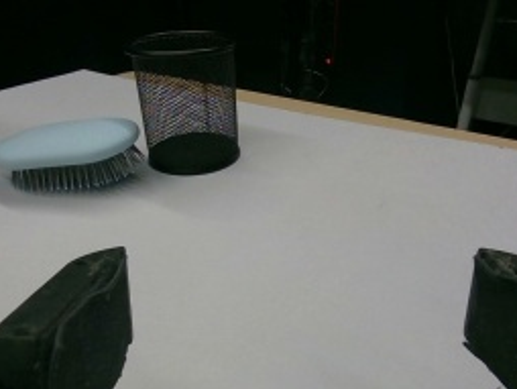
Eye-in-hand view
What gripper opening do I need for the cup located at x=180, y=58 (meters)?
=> 0.075
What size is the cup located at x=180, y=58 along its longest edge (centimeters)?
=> 12.4
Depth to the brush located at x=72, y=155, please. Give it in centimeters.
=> 32.7
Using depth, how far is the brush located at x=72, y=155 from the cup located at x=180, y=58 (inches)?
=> 4.2
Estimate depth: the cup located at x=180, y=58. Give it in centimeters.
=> 31.5
